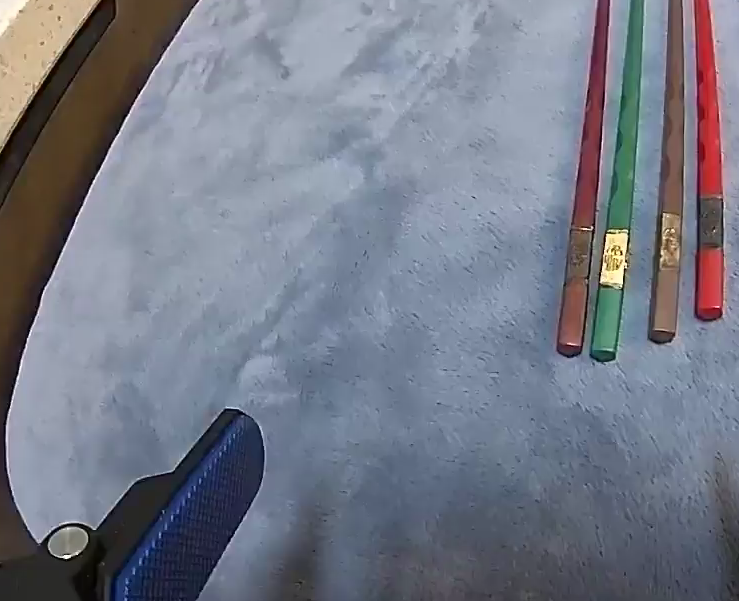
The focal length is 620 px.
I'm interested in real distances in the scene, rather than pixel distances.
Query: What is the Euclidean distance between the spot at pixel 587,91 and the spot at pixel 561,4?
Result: I get 5.7 cm.
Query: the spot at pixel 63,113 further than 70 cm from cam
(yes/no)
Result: no
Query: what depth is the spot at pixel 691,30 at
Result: Roughly 19.9 cm.
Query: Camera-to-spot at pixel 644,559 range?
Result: That's 13.0 cm.
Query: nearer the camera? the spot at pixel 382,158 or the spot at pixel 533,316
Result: The spot at pixel 533,316 is in front.
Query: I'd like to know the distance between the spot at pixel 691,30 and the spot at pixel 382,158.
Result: It comes to 13.2 cm.
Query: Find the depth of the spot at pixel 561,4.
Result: The camera is 22.8 cm from the spot at pixel 561,4.
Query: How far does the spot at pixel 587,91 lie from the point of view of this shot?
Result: Approximately 20.1 cm.
